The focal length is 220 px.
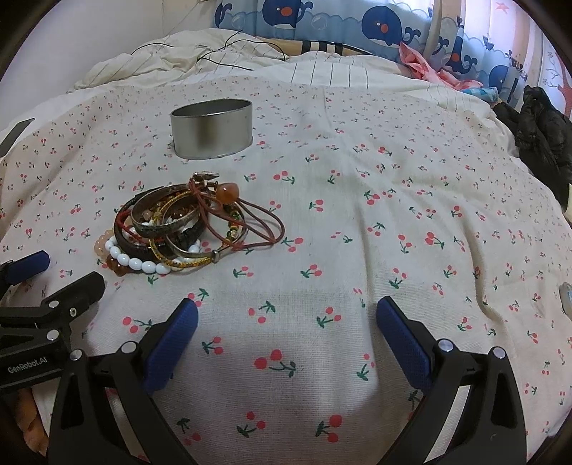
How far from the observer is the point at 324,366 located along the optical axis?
86mm

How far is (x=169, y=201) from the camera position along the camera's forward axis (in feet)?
0.495

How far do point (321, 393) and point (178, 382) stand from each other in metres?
0.065

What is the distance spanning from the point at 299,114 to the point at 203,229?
0.261m

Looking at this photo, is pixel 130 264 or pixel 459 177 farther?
pixel 459 177

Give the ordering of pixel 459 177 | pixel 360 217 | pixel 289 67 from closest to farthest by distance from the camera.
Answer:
pixel 360 217 < pixel 459 177 < pixel 289 67

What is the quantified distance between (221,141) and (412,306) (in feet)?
0.734

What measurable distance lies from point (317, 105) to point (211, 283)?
367 millimetres

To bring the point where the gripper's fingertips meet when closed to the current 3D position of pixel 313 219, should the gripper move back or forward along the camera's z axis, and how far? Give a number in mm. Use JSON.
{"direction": "forward", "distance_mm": 34}

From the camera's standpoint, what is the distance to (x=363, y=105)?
37.0 cm

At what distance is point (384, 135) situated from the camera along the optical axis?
0.265m

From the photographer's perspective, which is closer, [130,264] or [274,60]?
[130,264]

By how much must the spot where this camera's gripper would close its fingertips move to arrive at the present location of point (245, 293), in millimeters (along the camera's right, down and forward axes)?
(-24, -7, -12)

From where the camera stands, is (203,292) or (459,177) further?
(459,177)

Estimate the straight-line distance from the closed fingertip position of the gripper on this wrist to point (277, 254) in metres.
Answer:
0.031

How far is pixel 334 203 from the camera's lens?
17.4cm

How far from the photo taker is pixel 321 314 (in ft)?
0.348

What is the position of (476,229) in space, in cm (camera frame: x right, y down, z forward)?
(18.1, -1.0, 15.2)

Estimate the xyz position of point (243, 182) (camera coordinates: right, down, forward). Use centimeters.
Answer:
(-3.9, -5.2, 19.0)

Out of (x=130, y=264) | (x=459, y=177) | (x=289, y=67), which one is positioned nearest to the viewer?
(x=130, y=264)

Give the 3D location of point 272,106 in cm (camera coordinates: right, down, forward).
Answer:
(-2.7, -24.4, 34.7)

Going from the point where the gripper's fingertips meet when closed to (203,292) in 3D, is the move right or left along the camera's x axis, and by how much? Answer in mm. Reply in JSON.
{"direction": "left", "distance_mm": 49}

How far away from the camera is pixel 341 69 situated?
0.508 metres

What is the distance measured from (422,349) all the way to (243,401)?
0.248 ft

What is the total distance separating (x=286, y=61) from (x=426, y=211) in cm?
86.2

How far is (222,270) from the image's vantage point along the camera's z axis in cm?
12.9

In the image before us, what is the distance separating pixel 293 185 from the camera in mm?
187
